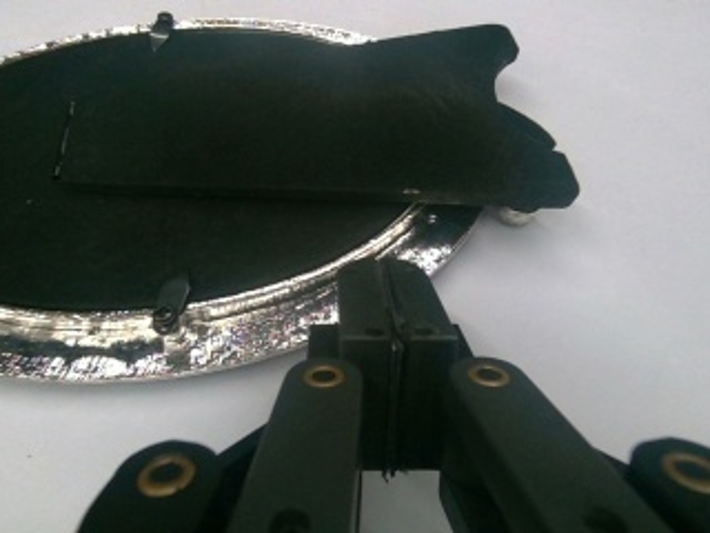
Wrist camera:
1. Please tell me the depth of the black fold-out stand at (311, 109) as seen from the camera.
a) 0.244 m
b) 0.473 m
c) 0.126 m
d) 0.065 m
c) 0.126 m
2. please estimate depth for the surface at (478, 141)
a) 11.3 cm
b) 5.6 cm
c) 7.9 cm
a) 11.3 cm
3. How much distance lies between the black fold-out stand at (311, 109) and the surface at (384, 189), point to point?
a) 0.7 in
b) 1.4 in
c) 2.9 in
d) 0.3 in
b) 1.4 in
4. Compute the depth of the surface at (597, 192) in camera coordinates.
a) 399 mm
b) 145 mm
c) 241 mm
b) 145 mm
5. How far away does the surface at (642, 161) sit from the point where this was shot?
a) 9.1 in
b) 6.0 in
b) 6.0 in
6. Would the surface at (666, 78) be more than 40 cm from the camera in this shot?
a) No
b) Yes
a) No
